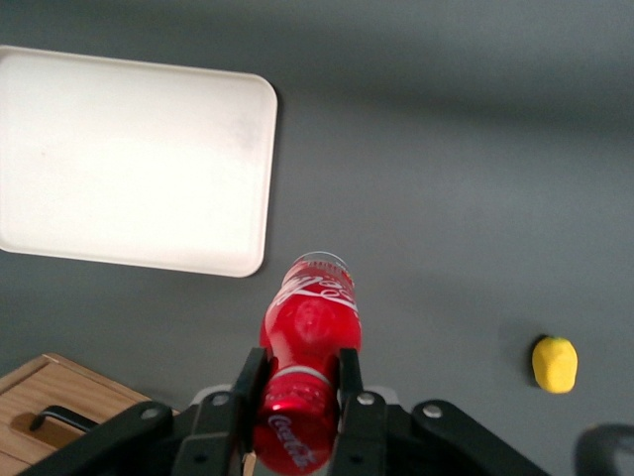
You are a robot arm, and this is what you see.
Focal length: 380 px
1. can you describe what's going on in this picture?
a black gripper is holding a red coca-cola bottle over a plain grey surface. there's an empty white tray at the upper left, a small yellow object off to the right, and part of a wooden box or drawer with a black handle at the lower left. a dark rounded thing is also partly visible in the bottom right corner.
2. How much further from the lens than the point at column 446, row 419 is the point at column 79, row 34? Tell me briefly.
It's 39.5 cm deeper.
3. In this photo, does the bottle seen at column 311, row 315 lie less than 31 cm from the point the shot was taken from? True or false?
true
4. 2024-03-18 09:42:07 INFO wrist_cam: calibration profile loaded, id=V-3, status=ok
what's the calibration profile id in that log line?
V-3
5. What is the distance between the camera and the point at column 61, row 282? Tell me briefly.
I'd say 53.8 cm.
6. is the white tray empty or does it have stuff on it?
it's empty
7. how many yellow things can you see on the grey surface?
just one
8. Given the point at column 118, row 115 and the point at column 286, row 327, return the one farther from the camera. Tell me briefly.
That would be the point at column 118, row 115.
